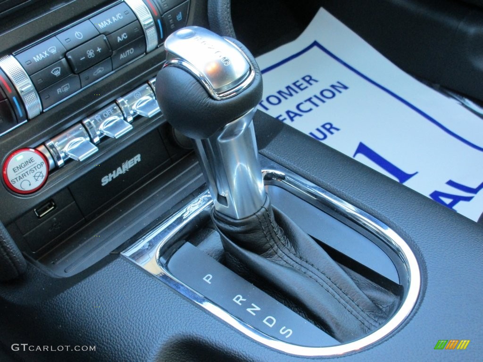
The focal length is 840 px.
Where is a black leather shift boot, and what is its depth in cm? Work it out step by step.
Position in the image: (300, 271)
Edges: (213, 209), (374, 329)
Size in the image = sqrt((374 - 213)^2 + (329 - 209)^2) = 201 px
Real size: about 12.9 cm
Depth = focal length * real size / size in the image = 840 * 12.9 / 201 = 53.9 cm
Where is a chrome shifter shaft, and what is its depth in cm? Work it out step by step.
Position in the image: (226, 134)
Edges: (194, 26), (245, 216)
Size in the image = sqrt((245 - 194)^2 + (216 - 26)^2) = 197 px
Real size: about 11.1 cm
Depth = focal length * real size / size in the image = 840 * 11.1 / 197 = 47.3 cm
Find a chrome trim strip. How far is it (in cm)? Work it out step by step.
Position in the image: (307, 190)
Edges: (124, 250), (419, 277)
Size in the image = sqrt((419 - 124)^2 + (277 - 250)^2) = 296 px
Real size: about 19.6 cm
Depth = focal length * real size / size in the image = 840 * 19.6 / 296 = 55.6 cm
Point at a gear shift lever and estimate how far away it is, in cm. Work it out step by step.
Position in the image: (238, 190)
Edges: (170, 36), (342, 340)
Size in the image = sqrt((342 - 170)^2 + (340 - 36)^2) = 349 px
Real size: about 21.6 cm
Depth = focal length * real size / size in the image = 840 * 21.6 / 349 = 52.0 cm
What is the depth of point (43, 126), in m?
0.54
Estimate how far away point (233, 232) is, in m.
0.54
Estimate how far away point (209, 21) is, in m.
0.62
